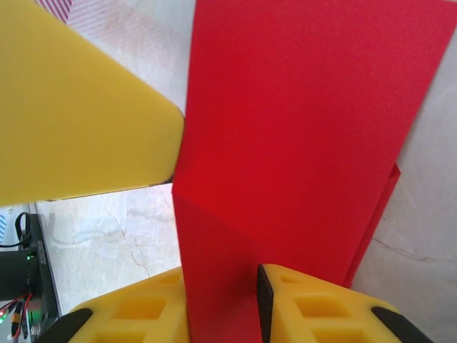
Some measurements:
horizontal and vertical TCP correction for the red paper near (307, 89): Right: 3 cm, then up: 5 cm
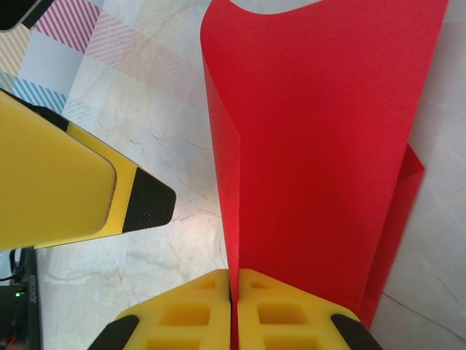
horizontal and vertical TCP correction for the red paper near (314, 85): Right: 3 cm, then up: 5 cm
